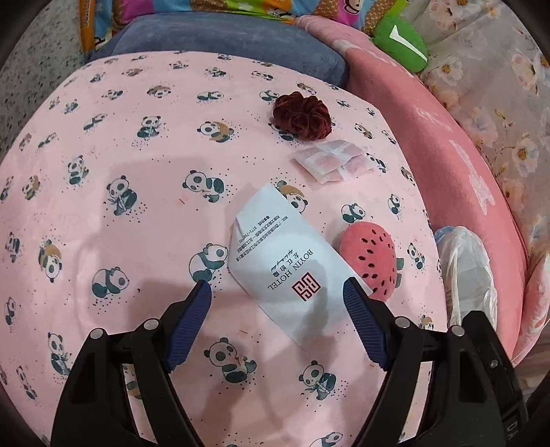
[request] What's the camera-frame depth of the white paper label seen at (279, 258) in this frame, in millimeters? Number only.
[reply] 136
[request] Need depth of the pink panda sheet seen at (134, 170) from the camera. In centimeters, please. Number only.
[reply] 15.3
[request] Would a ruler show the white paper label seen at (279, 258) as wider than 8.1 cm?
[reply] No.
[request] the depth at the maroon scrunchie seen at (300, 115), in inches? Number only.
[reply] 8.3
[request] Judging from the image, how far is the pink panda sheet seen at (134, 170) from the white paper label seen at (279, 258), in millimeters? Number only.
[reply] 146
